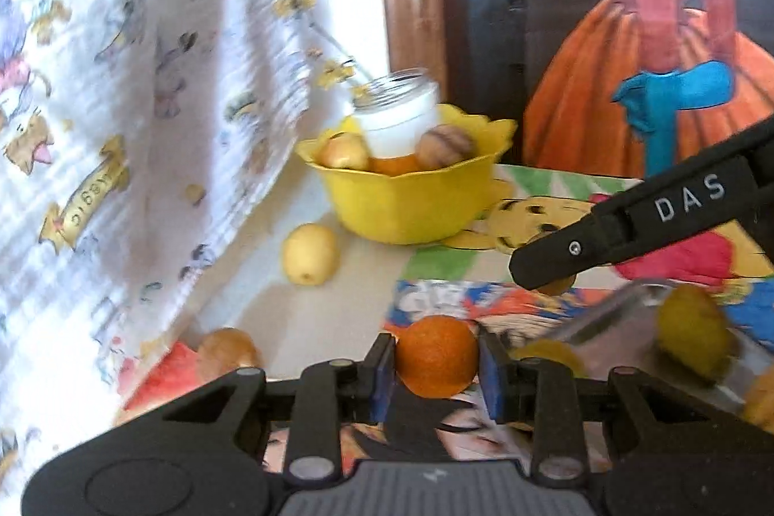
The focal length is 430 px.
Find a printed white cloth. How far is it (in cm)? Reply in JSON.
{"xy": [141, 62], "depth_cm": 18.2}
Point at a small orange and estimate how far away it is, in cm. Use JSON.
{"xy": [437, 351], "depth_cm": 13.8}
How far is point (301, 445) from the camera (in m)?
0.065
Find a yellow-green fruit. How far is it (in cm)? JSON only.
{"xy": [691, 331], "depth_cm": 24.2}
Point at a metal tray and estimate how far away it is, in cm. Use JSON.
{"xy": [615, 334], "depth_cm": 30.0}
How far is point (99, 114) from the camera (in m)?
0.155
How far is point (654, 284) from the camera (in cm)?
32.1
